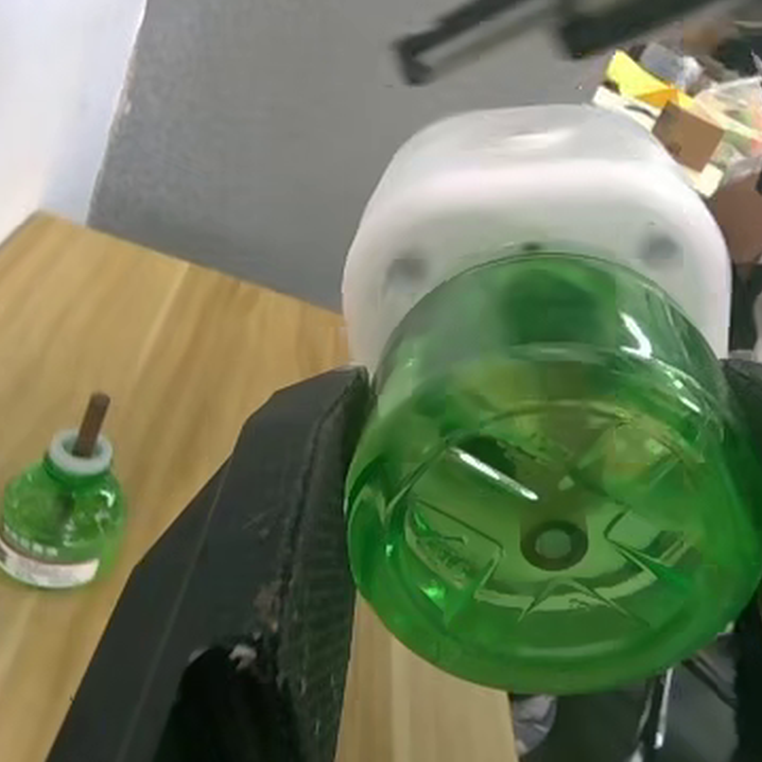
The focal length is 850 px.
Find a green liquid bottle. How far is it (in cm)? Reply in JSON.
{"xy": [557, 491], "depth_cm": 7.9}
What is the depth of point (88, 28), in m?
0.514
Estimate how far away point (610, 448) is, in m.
0.076
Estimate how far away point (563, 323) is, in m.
0.082
